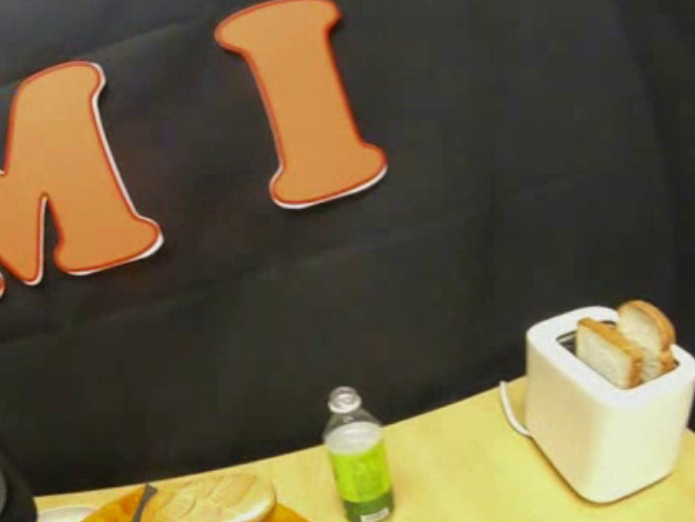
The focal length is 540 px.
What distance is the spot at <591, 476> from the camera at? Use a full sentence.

In camera coordinates, the spot at <591, 476> has a depth of 47.8 cm.

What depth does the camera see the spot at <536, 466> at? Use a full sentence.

Relative to the camera, the spot at <536, 466> sits at a depth of 59.5 cm.

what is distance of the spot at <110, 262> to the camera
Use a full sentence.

The z-distance from the camera to the spot at <110, 262> is 67.2 cm.

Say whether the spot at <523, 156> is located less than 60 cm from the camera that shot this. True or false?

False

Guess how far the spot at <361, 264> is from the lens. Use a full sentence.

Measured from the camera, the spot at <361, 264> is 75.3 cm away.

